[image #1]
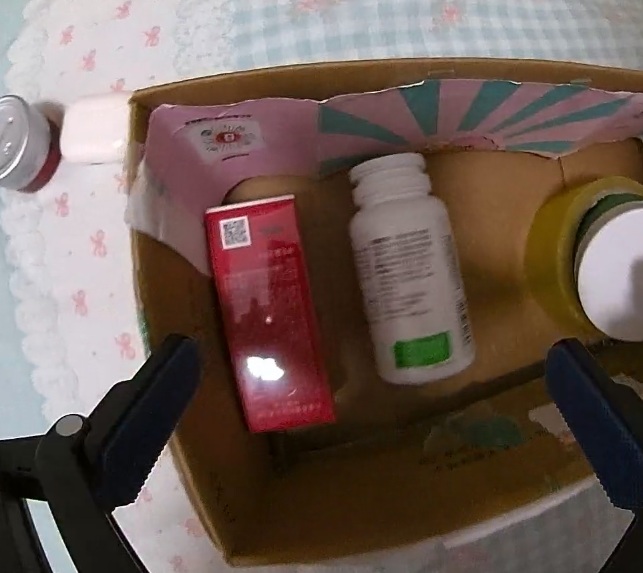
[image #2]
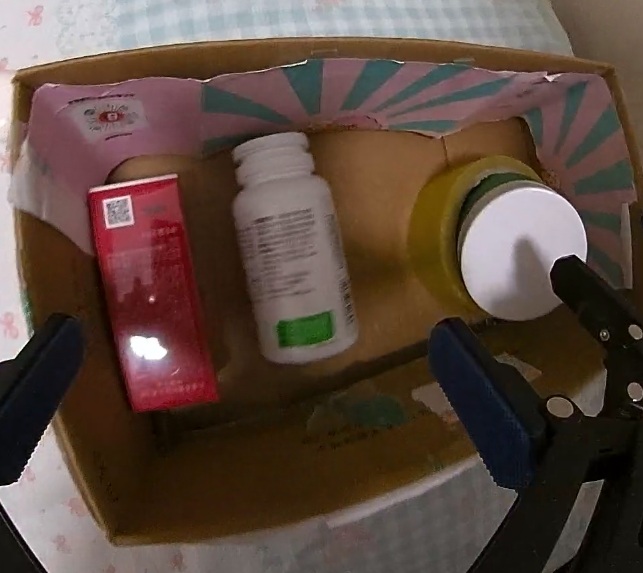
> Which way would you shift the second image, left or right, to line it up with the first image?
right
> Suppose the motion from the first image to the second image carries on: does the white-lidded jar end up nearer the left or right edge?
left
